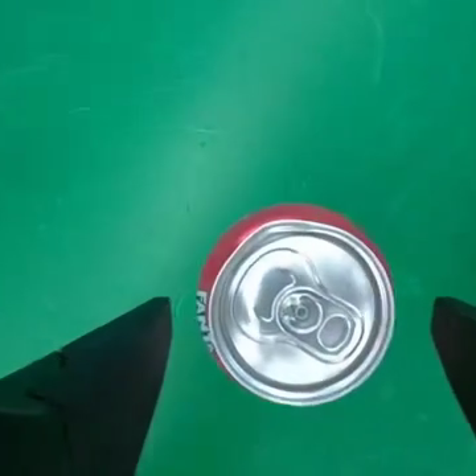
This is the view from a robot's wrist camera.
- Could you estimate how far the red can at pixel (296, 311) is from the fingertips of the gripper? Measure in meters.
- 0.003 meters.
